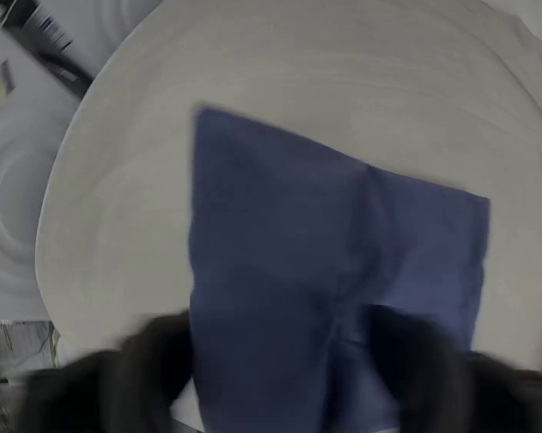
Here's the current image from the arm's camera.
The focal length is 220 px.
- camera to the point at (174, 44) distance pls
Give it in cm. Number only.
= 23.3
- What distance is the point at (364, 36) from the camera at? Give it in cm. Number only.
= 19.1
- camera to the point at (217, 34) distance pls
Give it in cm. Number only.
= 22.2
